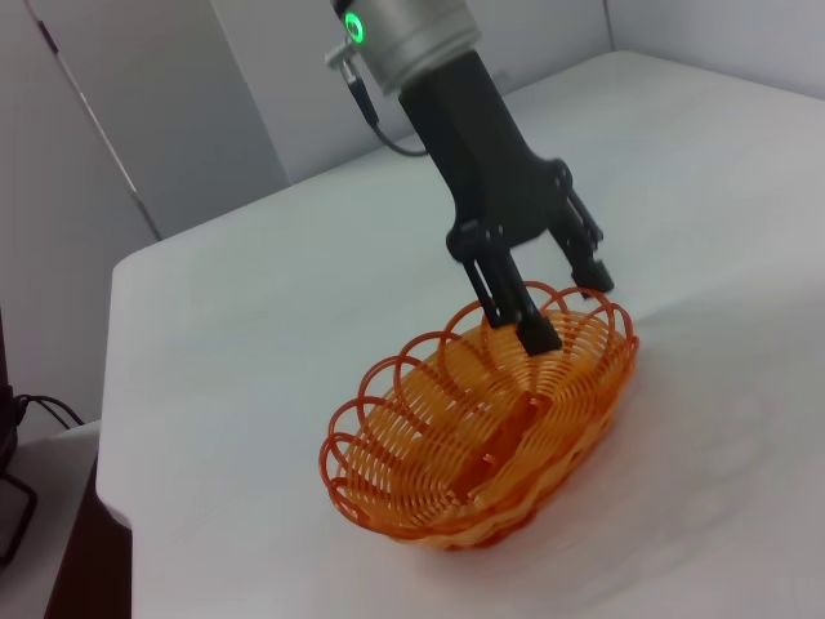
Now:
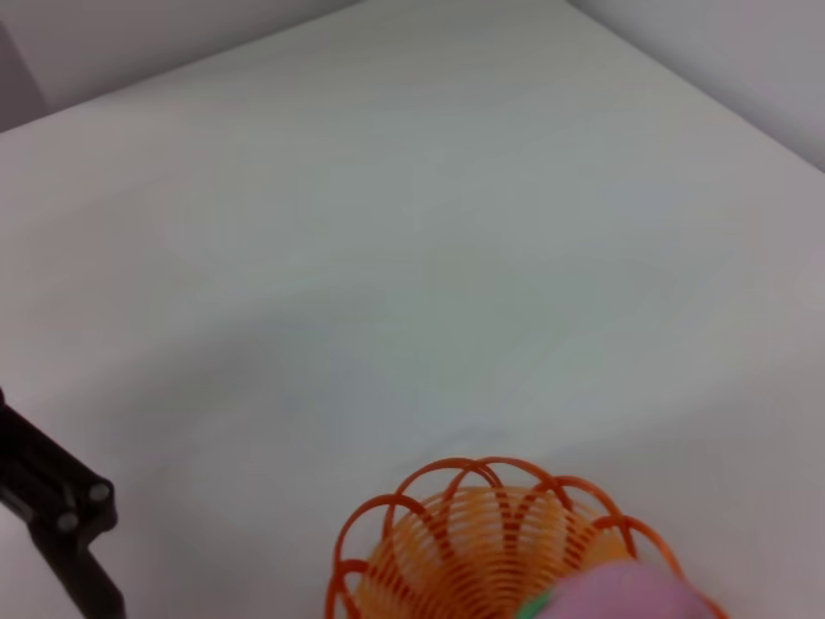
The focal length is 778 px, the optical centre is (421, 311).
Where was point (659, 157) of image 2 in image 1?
[752, 128]
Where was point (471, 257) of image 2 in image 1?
[609, 201]
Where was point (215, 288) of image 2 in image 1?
[423, 247]
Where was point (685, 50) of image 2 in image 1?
[767, 65]
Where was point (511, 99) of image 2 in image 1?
[633, 119]
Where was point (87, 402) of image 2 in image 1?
[343, 312]
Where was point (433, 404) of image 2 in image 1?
hidden
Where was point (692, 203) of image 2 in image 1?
[780, 147]
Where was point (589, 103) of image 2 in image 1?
[695, 110]
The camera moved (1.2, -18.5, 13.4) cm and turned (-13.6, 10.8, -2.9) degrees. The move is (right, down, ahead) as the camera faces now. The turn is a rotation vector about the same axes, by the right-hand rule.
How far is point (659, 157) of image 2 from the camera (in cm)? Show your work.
Match in image 1: (752, 128)
Lens distortion: small
Without the rotation = (752, 128) rotated by (13.6, -10.8, 2.9) degrees = (623, -49)
Disparity in y = -49 - 157 = -206 px
Pixels from centre = -49 - 311 = -360 px
Depth = (focal length * move down - pixels from centre * move ahead) / disparity = (778 * (-18.5) - (-360) * 13.4) / (-206) = (-14393 - (-4824)) / (-206) = -9569 / (-206) = 46.5 cm
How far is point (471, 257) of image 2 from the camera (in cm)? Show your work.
Match in image 1: (609, 201)
Lens distortion: small
Without the rotation = (609, 201) rotated by (13.6, -10.8, 2.9) degrees = (475, 15)
Disparity in y = 15 - 257 = -242 px
Pixels from centre = 15 - 311 = -296 px
Depth = (focal length * move down - pixels from centre * move ahead) / disparity = (778 * (-18.5) - (-296) * 13.4) / (-242) = (-14393 - (-3966.4)) / (-242) = -10426.6 / (-242) = 43.1 cm
